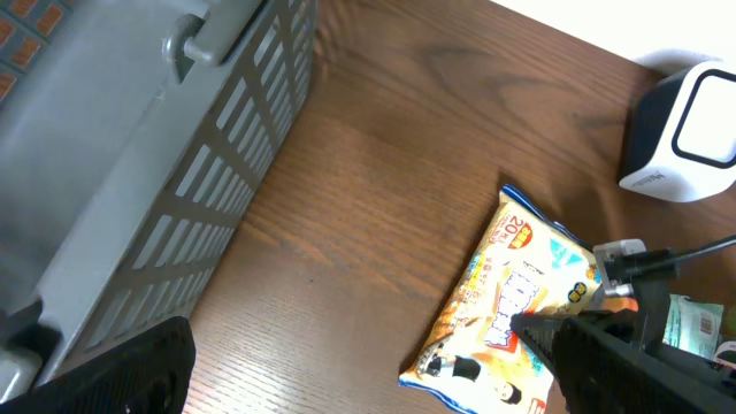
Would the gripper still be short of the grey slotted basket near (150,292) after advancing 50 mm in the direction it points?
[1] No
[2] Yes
[2] Yes
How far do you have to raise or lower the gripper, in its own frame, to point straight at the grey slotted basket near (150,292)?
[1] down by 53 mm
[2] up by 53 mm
[1] down by 53 mm
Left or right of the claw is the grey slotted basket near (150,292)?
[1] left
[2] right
[1] left
